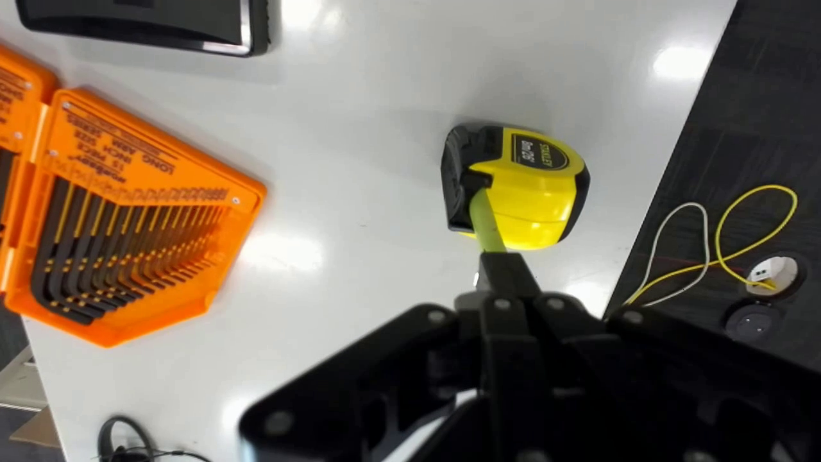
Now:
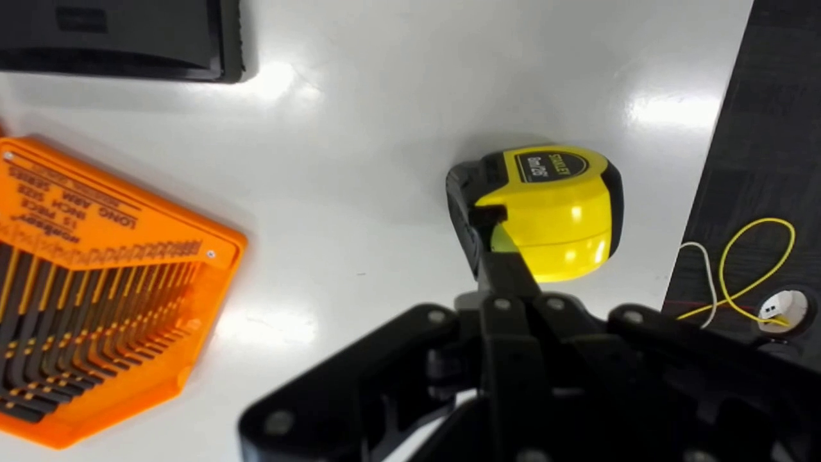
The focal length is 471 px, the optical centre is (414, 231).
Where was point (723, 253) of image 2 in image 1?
[723, 216]
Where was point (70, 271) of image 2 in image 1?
[117, 205]
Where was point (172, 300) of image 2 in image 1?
[202, 236]
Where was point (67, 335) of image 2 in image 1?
[113, 257]
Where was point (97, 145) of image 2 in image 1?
[140, 99]
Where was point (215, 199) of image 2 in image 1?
[240, 152]
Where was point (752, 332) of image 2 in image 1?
[738, 293]
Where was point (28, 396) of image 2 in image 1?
[81, 304]
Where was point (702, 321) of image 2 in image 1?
[692, 279]
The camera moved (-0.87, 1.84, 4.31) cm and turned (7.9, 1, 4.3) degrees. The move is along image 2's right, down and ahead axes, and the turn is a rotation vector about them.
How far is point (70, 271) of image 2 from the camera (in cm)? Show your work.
Same point in image 1: (117, 205)
Lens distortion: small
Without the rotation = (117, 205) rotated by (-7.9, -1, -4.3) degrees = (105, 293)
Disparity in x = 105 - 70 = 35 px
Pixels from centre = 105 - 414 = -309 px
Depth = (focal length * move right - pixels from centre * move ahead) / disparity = (471 * (-0.87) - (-309) * 4.31) / 35 = (-409.77 - (-1331.79)) / 35 = 922.02 / 35 = 26.3 cm
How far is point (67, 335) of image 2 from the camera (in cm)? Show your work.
Same point in image 1: (113, 257)
Lens distortion: small
Without the rotation = (113, 257) rotated by (-7.9, -1, -4.3) degrees = (100, 347)
Disparity in x = 100 - 67 = 33 px
Pixels from centre = 100 - 414 = -314 px
Depth = (focal length * move right - pixels from centre * move ahead) / disparity = (471 * (-0.87) - (-314) * 4.31) / 33 = (-409.77 - (-1353.34)) / 33 = 943.57 / 33 = 28.6 cm
